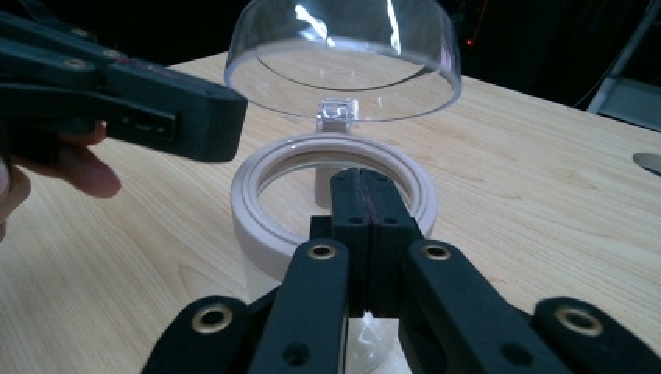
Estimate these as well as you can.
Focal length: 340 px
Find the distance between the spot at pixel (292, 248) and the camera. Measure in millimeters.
about 101 mm
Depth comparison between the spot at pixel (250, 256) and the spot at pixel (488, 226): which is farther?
the spot at pixel (488, 226)
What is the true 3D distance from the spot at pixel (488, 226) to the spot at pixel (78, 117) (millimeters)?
about 248 mm
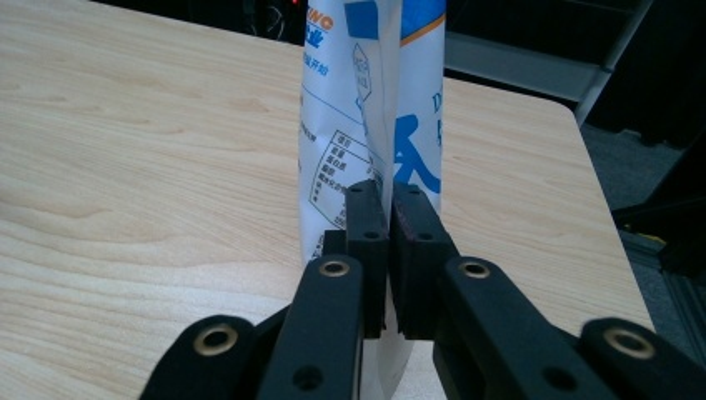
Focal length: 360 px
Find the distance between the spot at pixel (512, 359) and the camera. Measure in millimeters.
about 49 mm
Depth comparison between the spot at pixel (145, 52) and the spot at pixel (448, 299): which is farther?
the spot at pixel (145, 52)
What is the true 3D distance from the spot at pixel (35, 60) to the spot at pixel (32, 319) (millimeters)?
about 325 mm
